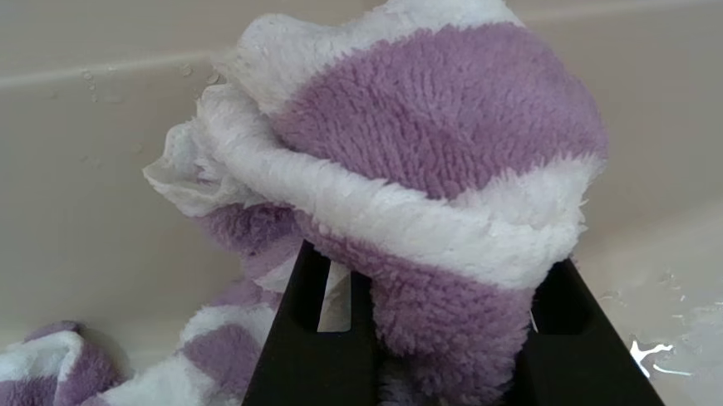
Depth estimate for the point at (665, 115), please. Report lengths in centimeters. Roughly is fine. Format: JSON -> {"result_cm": 23}
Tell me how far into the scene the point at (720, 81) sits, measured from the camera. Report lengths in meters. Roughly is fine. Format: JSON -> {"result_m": 0.22}
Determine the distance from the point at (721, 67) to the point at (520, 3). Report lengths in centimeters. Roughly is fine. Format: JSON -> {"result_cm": 10}
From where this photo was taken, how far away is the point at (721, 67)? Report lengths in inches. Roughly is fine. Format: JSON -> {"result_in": 9}
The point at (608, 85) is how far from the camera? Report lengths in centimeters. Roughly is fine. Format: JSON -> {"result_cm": 21}
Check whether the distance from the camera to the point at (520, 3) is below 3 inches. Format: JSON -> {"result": false}
